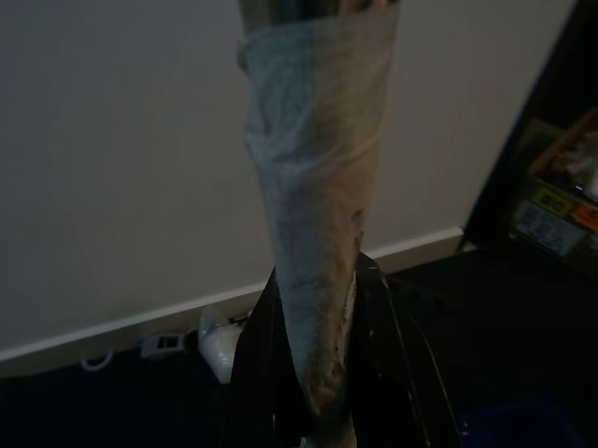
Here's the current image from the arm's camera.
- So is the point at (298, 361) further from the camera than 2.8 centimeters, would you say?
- Yes.
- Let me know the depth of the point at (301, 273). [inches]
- Approximately 2 inches.
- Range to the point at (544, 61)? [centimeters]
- Approximately 60 centimeters.
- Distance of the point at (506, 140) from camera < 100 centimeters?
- Yes.
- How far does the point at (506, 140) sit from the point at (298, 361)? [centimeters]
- Approximately 78 centimeters.
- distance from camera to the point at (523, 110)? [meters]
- Approximately 0.67 meters.
